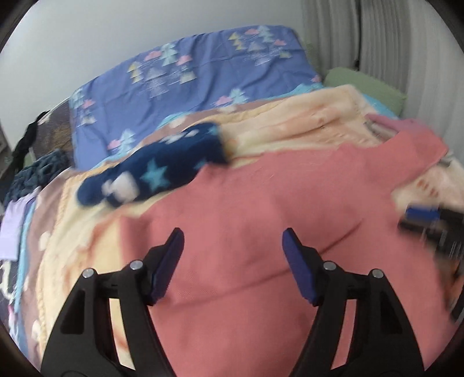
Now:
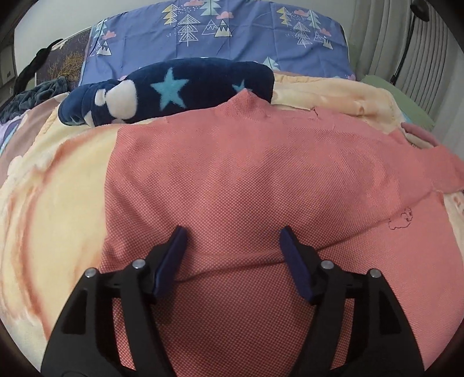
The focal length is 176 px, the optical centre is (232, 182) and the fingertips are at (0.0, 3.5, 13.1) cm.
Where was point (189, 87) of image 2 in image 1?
[168, 171]
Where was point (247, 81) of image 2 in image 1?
[206, 156]
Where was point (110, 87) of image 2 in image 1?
[112, 179]
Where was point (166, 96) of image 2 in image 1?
[154, 182]
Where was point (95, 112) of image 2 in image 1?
[105, 199]
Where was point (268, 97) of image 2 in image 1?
[226, 159]
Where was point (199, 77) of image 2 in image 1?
[173, 162]
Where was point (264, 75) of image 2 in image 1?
[216, 148]
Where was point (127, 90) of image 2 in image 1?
[127, 181]
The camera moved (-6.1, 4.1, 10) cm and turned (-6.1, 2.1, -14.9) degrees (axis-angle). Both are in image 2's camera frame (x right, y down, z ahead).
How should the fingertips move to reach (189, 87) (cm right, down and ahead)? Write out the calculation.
In image 1: (168, 171)
Lens distortion: too large to triangulate
Depth by eye ≈ 19.7 cm
Right of the camera ≈ -5.5 cm
Down from the camera ≈ -12.2 cm
Offset = (right, down, depth) - fingertips = (-5.5, -12.2, 19.7) - (0.0, 3.5, 13.1) = (-5.5, -15.7, 6.6) cm
If I closed now, would that point be between the fingertips? no
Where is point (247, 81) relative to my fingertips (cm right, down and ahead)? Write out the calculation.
In image 1: (206, 156)
Lens distortion: too large to triangulate
Depth by eye ≈ 19.5 cm
Right of the camera ≈ 1.9 cm
Down from the camera ≈ -12.7 cm
Offset = (right, down, depth) - fingertips = (1.9, -12.7, 19.5) - (0.0, 3.5, 13.1) = (1.9, -16.2, 6.4) cm
If I closed now, would that point be between the fingertips? no
